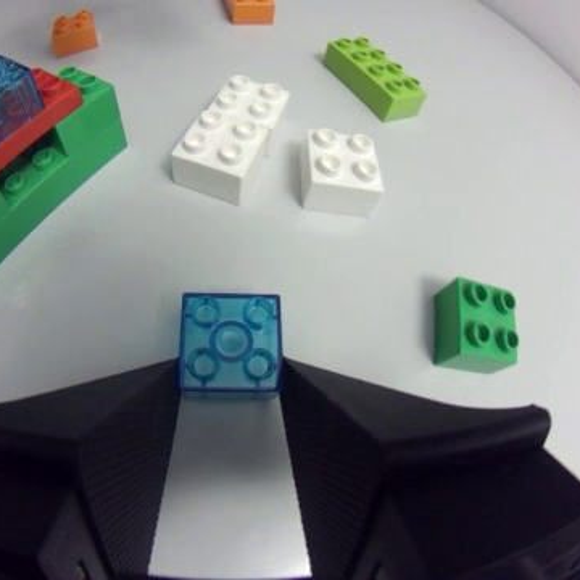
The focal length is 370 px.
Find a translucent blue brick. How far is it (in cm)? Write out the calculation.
Position in the image: (229, 356)
Edges: (181, 343), (281, 343)
Size in the image = 281 - 181 = 100 px
Actual size ≈ 3.0 cm
Depth = focal length * actual size / size in the image = 370 * 3.0 / 100 = 11.1 cm
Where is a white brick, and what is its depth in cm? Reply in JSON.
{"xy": [219, 150], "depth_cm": 13.8}
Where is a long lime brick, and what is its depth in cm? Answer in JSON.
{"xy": [390, 91], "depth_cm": 17.4}
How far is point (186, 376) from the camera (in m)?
0.103
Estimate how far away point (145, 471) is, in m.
0.069
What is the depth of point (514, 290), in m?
0.144
